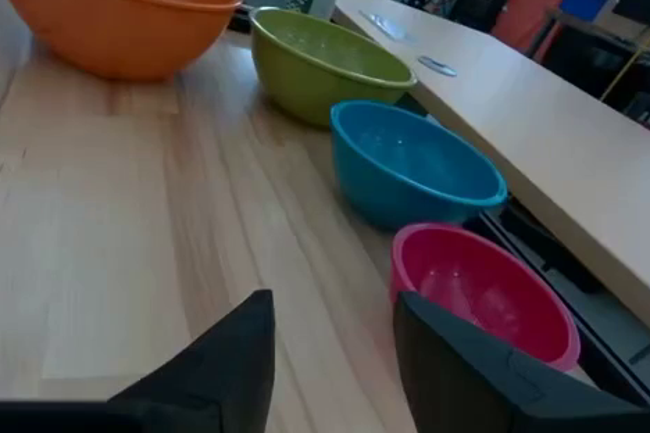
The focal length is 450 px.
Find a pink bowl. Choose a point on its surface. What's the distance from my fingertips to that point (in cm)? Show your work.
Where the fingertips would meet: pixel (330, 309), depth ≈ 10.9 cm
Pink bowl: pixel (468, 276), depth ≈ 30.1 cm
Forward = object depth − fingertip depth = 30.1 − 10.9 = 19.2 cm
Right of the fingertips ≈ 11.1 cm
Down from the fingertips ≈ 1.1 cm
Straight-line distance = √(forward² + right² + down²) = √(19.2² + 11.1² + 1.1²) = 22.2 cm
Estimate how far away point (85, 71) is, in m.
0.415
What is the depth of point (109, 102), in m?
0.385
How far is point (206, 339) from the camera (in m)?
0.079
